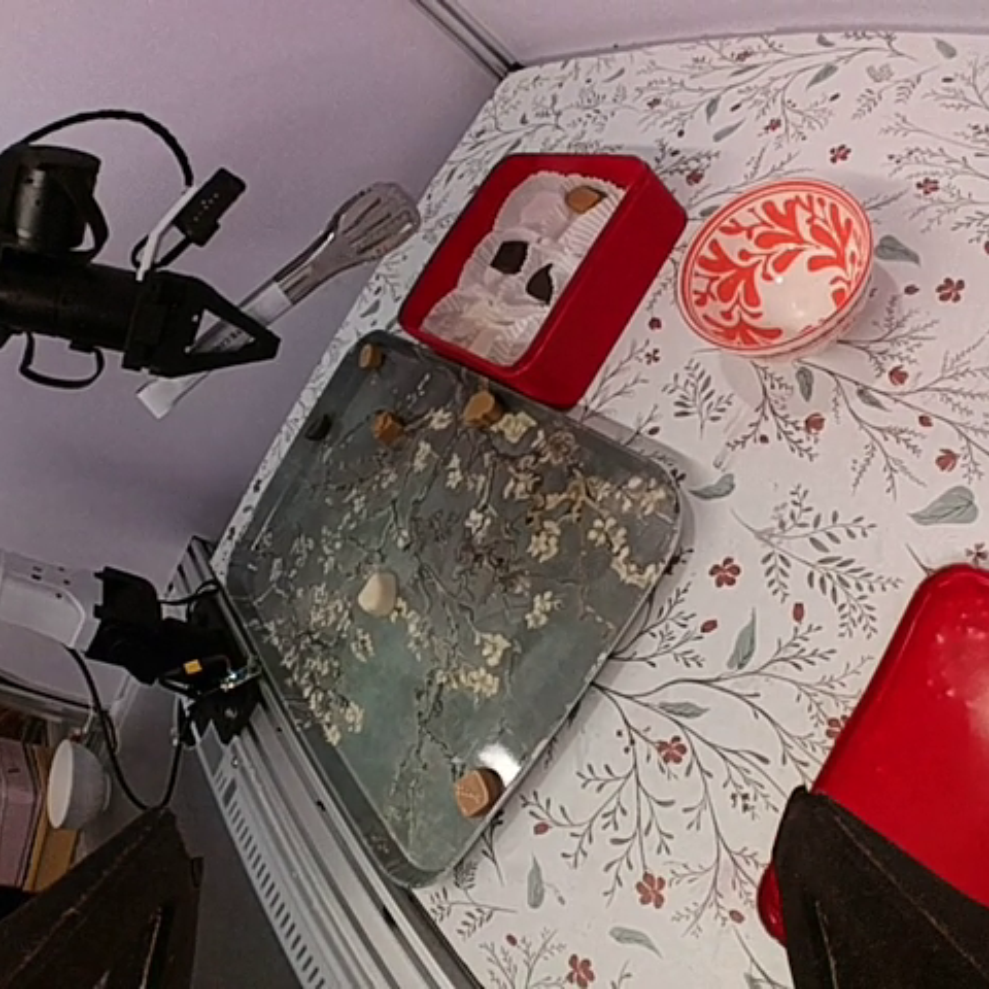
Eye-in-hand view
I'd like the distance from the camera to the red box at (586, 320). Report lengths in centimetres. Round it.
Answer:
Approx. 45 centimeters.
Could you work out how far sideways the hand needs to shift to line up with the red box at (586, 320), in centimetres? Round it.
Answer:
7 centimeters to the right.
